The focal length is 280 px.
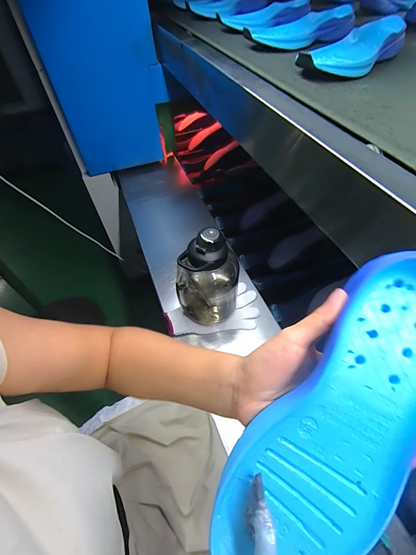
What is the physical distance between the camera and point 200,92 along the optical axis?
0.673 meters

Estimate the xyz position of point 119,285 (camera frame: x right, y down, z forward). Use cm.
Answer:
(-51.5, 4.8, 163.0)

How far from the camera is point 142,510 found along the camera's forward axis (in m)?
0.364

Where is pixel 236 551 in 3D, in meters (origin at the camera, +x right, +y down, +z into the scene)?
(0.019, 0.185, 0.189)

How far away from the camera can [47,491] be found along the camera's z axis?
179mm

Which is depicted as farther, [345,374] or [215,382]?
[215,382]

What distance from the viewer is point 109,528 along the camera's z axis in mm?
226

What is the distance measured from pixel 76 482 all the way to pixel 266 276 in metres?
0.654

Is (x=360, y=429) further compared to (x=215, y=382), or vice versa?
(x=215, y=382)

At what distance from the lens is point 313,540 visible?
18.5 centimetres

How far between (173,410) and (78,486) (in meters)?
0.344

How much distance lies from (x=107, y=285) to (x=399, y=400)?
5.284ft

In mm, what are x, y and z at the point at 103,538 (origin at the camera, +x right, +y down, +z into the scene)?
(-80, 198, 213)

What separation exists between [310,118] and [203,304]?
40.8cm

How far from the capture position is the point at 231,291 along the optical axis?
63.3cm

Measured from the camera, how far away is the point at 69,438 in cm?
21.7

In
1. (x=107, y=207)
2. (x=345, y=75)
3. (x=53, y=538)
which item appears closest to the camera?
(x=53, y=538)

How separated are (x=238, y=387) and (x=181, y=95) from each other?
3.059ft

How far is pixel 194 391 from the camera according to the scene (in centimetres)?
25.8

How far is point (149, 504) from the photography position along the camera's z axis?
37.3 centimetres

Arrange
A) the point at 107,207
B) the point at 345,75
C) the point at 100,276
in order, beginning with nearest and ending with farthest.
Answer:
the point at 345,75, the point at 107,207, the point at 100,276

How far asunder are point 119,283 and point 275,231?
1081 millimetres

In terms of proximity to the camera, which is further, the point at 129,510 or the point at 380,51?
the point at 380,51
